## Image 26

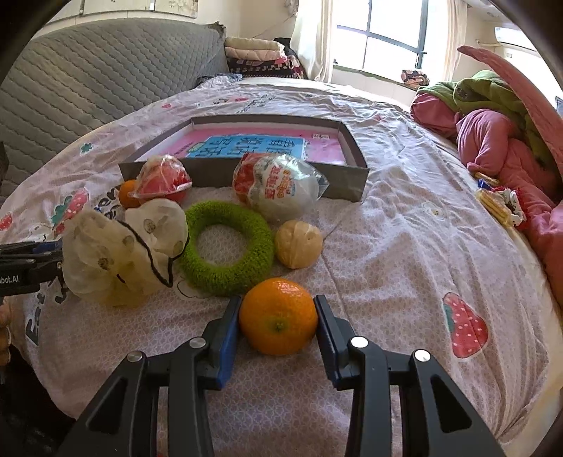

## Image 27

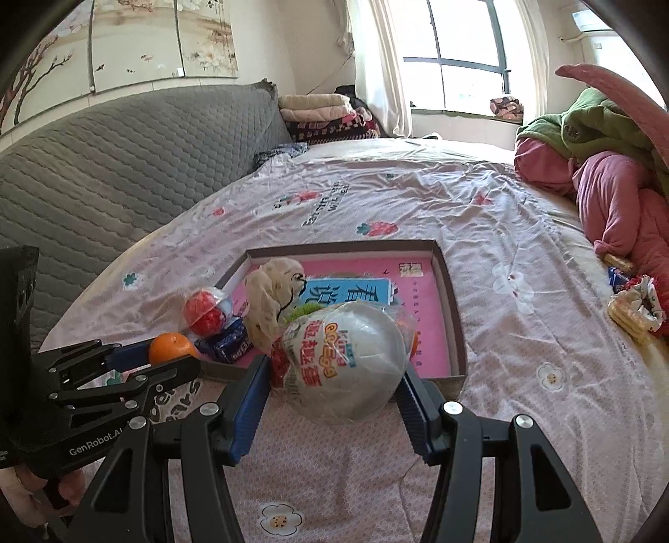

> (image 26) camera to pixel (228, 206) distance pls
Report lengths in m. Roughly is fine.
0.16m
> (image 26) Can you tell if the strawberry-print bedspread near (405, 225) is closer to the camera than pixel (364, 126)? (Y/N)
Y
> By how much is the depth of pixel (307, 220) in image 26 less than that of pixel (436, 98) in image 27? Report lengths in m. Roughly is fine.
2.11m
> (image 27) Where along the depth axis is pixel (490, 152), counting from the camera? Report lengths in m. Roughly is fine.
1.00m
